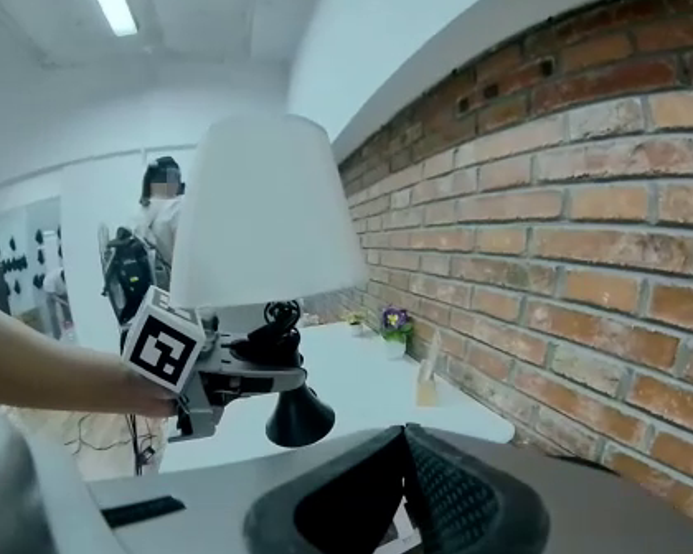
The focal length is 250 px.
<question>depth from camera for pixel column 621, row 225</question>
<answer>188 millimetres</answer>
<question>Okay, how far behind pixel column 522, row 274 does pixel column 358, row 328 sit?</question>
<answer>547 millimetres</answer>
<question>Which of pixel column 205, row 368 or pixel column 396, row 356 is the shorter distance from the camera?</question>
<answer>pixel column 205, row 368</answer>
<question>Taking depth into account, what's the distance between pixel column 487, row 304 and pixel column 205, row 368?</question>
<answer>442 millimetres</answer>
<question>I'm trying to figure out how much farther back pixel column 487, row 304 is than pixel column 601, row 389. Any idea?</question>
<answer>209 millimetres</answer>
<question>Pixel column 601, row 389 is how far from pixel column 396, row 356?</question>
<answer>506 millimetres</answer>
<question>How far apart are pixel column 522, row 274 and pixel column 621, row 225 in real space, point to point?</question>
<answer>170 millimetres</answer>
